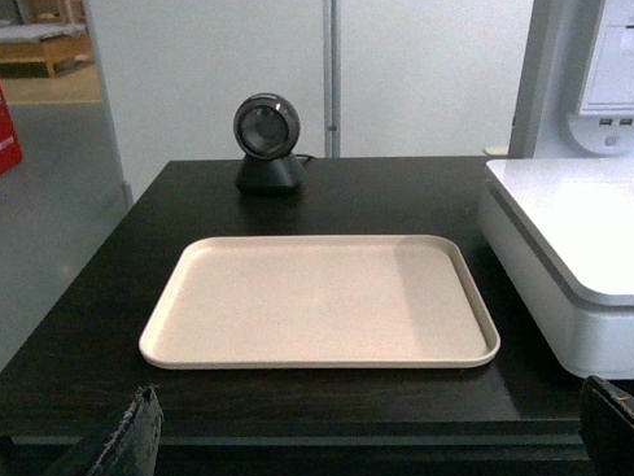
Q: Find the distance between point (201, 248) and the camera.
Options: 59.1 cm | 35.8 cm | 21.7 cm
A: 59.1 cm
Q: Straight-line distance, point (99, 384) to point (252, 260)?
Options: 40.0 cm | 21.6 cm | 11.6 cm | 6.3 cm
A: 21.6 cm
Q: How far into the scene is point (252, 260), counting from the camera?
Options: 100.0 cm | 18.9 cm | 57.4 cm | 32.9 cm
A: 57.4 cm
Q: I'd like the distance from the camera to point (423, 205).
Options: 69.6 cm | 33.1 cm
A: 69.6 cm
Q: i need the depth for point (99, 384)
Options: 40.7 cm | 58.3 cm
A: 40.7 cm
